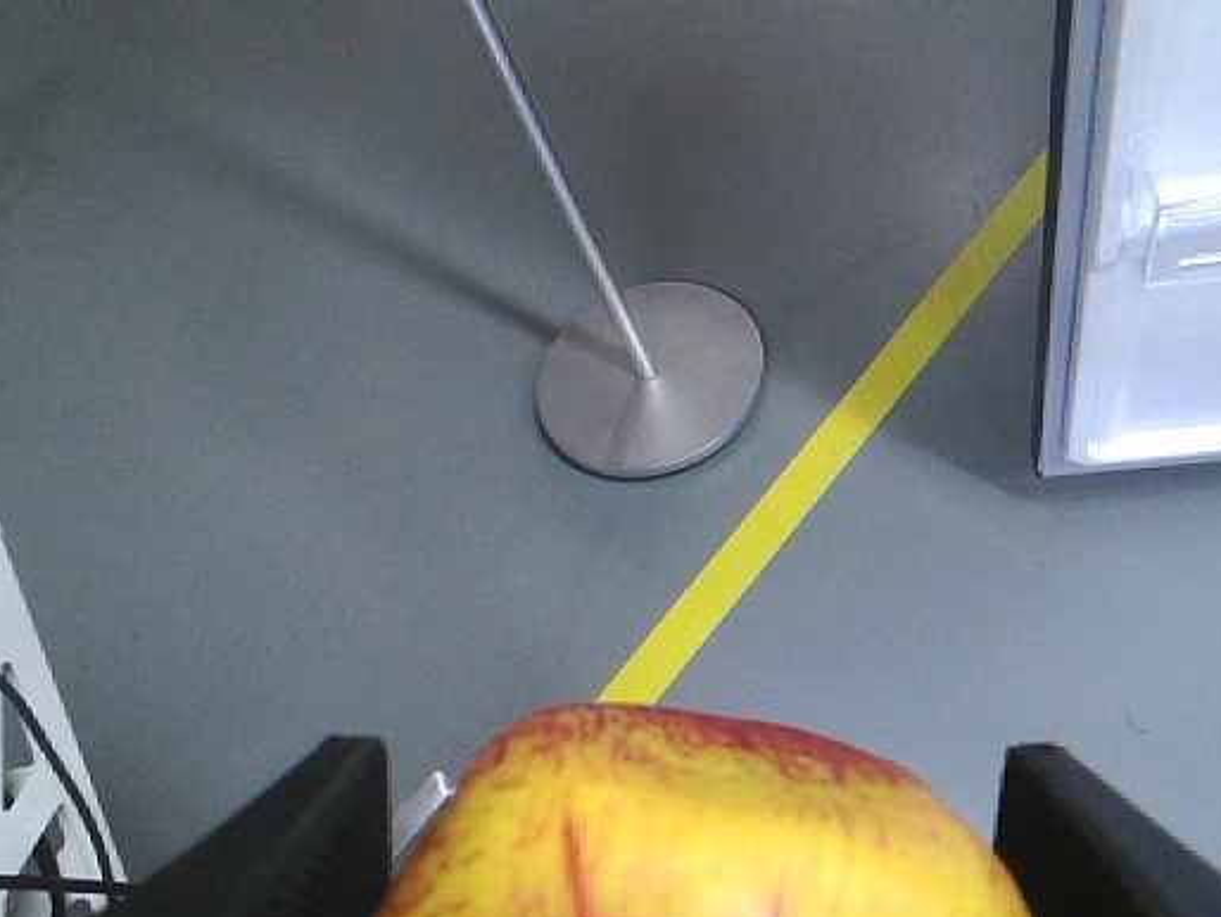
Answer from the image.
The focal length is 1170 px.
Q: Width of the round-based metal stand at (621, 426) please. I need it in meters. A rough figure will do.
A: roughly 0.3 meters
